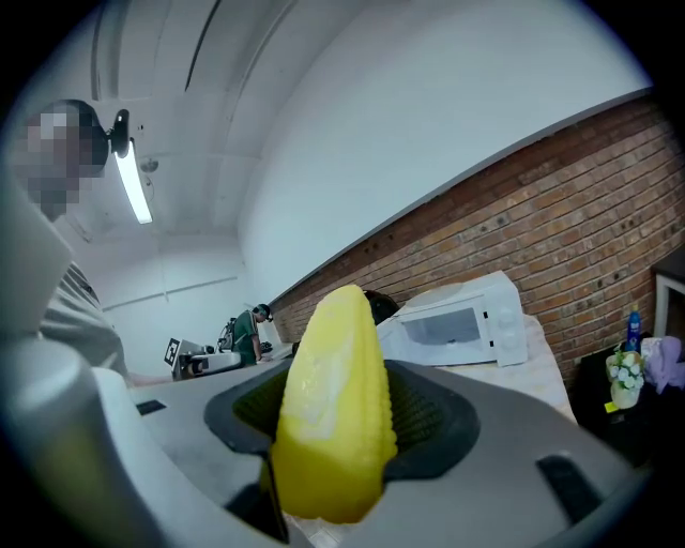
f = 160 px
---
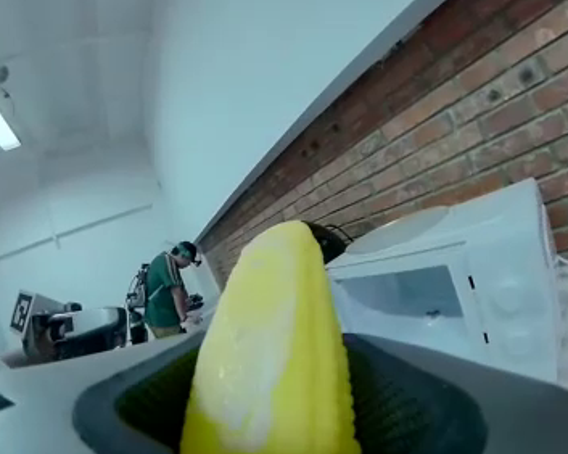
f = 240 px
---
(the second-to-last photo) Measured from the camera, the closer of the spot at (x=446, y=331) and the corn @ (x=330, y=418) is the corn @ (x=330, y=418).
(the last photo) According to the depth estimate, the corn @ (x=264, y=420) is 6.4 centimeters from the camera.
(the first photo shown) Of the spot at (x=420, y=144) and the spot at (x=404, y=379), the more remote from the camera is the spot at (x=420, y=144).
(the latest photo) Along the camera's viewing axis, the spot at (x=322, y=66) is 54.6 centimeters out.
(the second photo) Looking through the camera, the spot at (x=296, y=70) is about 61.5 centimeters away.
